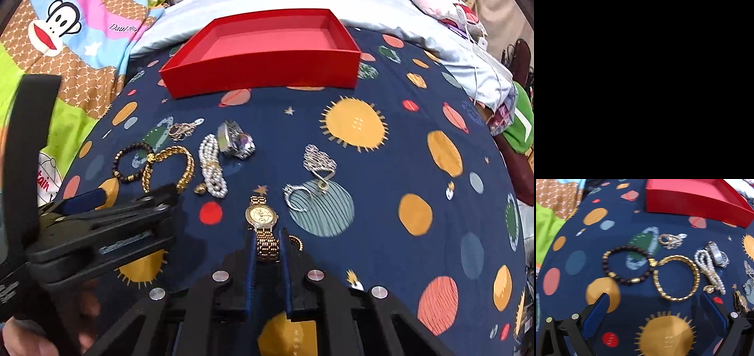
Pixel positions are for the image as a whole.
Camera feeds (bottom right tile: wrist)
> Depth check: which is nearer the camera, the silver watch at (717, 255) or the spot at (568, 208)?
The silver watch at (717, 255)
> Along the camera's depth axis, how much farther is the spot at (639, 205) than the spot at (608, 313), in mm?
About 78 mm
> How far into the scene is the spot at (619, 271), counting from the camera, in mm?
About 138 mm
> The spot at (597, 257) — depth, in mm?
About 148 mm
